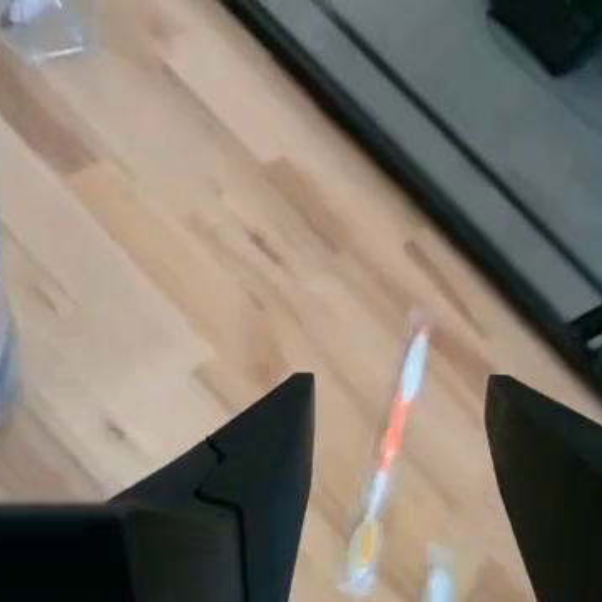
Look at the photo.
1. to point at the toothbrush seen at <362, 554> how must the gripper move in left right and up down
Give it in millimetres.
left by 4 and down by 192
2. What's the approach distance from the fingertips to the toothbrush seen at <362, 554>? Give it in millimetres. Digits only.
148
